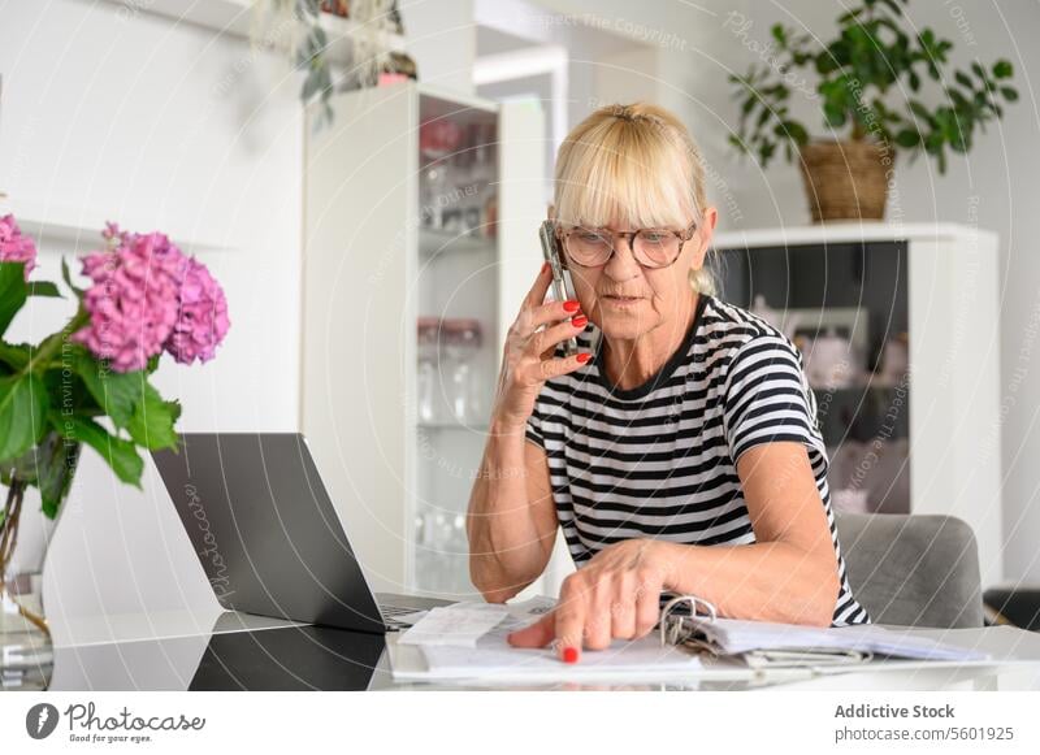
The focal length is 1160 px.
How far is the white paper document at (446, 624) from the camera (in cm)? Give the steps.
Opposite edges: (398, 641), (508, 610)
Actual size ≈ 8.9 cm
Size in pixels = √((508 - 398)² + (641 - 610)²) = 114 px
Distance = focal length × actual size / size in pixels = 1160 × 8.9 / 114 = 90.6 cm
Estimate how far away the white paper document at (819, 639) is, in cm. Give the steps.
Opposite edges: (706, 641), (976, 650)
Actual size ≈ 18.2 cm
Size in pixels = √((976 - 706)² + (650 - 641)²) = 270 px
Distance = focal length × actual size / size in pixels = 1160 × 18.2 / 270 = 78.2 cm
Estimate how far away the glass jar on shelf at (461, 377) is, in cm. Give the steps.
Opposite edges: (463, 318), (459, 424)
Actual size ≈ 24.4 cm
Size in pixels = √((463 - 459)² + (424 - 318)²) = 106 px
Distance = focal length × actual size / size in pixels = 1160 × 24.4 / 106 = 267.0 cm
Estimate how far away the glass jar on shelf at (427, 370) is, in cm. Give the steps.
Opposite edges: (428, 316), (427, 424)
Actual size ≈ 24.2 cm
Size in pixels = √((428 - 427)² + (424 - 316)²) = 108 px
Distance = focal length × actual size / size in pixels = 1160 × 24.2 / 108 = 259.9 cm
